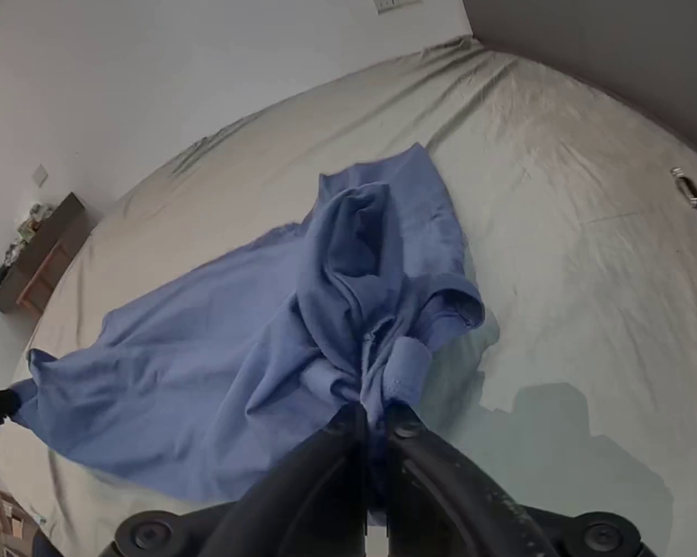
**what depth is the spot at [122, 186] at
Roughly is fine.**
Approximately 143 centimeters

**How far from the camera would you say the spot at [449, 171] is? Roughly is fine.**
Approximately 39 centimeters

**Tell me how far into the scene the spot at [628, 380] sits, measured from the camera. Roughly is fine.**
Approximately 15 centimeters

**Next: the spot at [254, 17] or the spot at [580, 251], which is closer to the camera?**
The spot at [580, 251]

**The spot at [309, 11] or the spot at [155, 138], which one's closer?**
The spot at [309, 11]

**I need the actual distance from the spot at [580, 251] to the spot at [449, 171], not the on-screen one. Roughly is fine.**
Approximately 21 centimeters

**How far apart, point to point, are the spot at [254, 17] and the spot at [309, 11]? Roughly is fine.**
Approximately 22 centimeters

